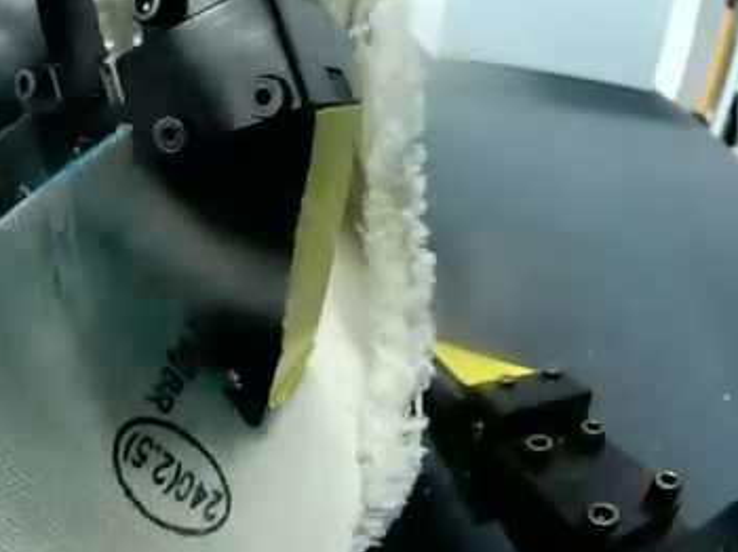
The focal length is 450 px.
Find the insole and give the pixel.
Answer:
(15,504)

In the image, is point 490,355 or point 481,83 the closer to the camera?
point 490,355

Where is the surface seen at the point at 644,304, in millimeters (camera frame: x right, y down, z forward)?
(124, 19, 173)

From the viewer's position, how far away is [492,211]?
205 mm

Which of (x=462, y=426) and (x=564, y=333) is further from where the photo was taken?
(x=564, y=333)

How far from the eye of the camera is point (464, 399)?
87mm

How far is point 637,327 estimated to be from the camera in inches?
6.45

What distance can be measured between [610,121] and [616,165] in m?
0.084

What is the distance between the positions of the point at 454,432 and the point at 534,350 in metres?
0.076

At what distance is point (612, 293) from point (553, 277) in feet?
0.101

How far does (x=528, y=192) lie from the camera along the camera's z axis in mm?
222

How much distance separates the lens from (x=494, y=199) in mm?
213

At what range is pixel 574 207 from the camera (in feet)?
0.719

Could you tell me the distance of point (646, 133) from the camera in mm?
316

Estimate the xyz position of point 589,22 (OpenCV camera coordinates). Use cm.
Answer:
(23.1, -22.7, 34.9)

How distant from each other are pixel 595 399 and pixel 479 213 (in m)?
0.101

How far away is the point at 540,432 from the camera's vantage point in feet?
0.261

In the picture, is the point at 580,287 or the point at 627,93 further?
the point at 627,93
